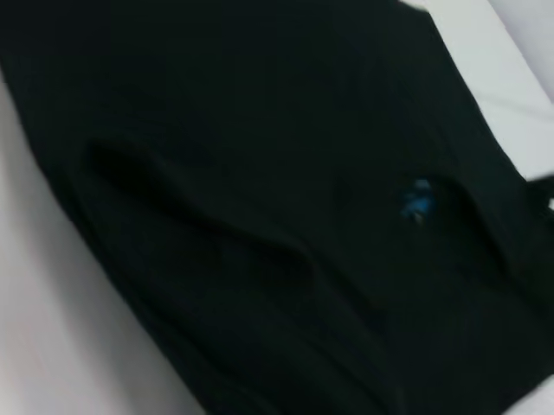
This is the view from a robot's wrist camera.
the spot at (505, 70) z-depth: 713 mm
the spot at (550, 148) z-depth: 662 mm
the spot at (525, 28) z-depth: 811 mm
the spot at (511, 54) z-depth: 774 mm
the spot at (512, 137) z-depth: 593 mm
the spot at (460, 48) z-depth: 644 mm
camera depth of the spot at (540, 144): 643 mm
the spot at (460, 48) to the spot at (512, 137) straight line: 131 mm
